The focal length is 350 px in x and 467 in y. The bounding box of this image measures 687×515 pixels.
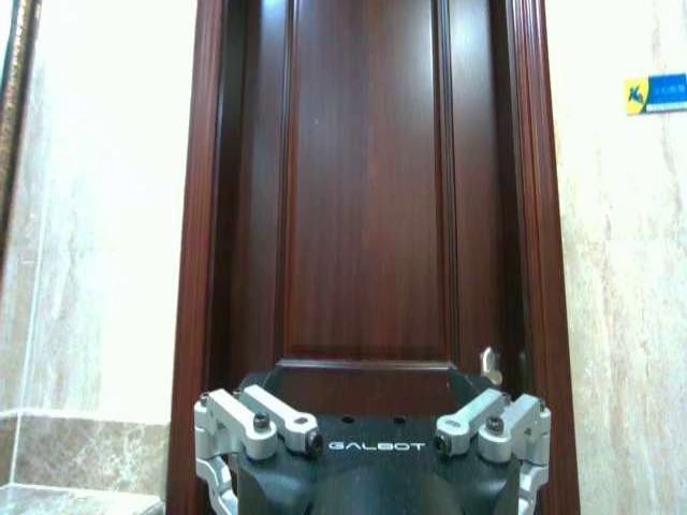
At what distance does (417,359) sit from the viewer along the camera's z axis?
2.753ft

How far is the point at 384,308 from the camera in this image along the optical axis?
865 millimetres

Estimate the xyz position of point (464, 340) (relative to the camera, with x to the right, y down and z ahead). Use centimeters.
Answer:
(27.3, 14.3, 83.3)

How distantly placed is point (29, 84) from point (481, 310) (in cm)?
118.4

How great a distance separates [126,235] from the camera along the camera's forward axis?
86.2 cm

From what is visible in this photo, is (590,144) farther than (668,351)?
Yes

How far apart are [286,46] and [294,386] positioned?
701 mm

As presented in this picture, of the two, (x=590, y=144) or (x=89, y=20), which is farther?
(x=89, y=20)

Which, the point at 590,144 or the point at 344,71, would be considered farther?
the point at 344,71

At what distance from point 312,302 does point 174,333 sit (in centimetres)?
32.9

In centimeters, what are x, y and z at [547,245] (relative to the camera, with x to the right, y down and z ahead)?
(41.5, -2.4, 73.1)

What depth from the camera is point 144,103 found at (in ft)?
2.993

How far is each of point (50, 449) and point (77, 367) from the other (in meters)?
0.137

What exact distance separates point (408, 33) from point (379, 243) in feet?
1.467

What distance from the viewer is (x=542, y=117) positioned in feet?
2.523

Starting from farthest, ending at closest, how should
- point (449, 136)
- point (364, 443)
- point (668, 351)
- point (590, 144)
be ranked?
point (449, 136), point (590, 144), point (668, 351), point (364, 443)

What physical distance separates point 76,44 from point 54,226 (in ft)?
1.277

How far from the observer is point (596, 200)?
750 millimetres

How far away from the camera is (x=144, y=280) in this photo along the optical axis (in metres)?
0.840

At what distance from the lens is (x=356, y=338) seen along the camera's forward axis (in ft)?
2.826

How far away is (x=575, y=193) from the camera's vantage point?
757mm

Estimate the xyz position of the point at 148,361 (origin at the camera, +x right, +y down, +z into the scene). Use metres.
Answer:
(-0.467, 0.175, 0.810)

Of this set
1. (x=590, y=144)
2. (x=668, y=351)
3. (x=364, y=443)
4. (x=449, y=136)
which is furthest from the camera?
(x=449, y=136)
